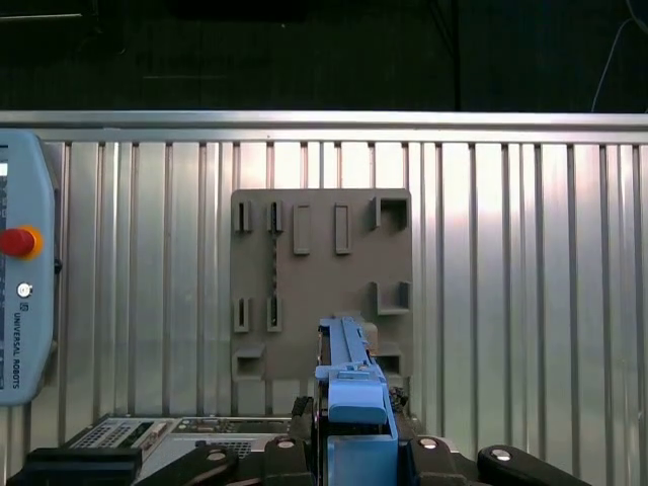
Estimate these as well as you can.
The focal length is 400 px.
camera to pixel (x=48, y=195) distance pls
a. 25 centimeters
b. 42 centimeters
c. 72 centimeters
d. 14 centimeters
b

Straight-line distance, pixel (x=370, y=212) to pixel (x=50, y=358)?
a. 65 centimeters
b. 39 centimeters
b

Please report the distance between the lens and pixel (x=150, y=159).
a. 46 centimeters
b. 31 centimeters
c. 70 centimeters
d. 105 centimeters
a

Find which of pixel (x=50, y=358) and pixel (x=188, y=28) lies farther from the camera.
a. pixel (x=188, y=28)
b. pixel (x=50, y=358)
a

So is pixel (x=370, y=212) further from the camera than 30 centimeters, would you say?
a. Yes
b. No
a

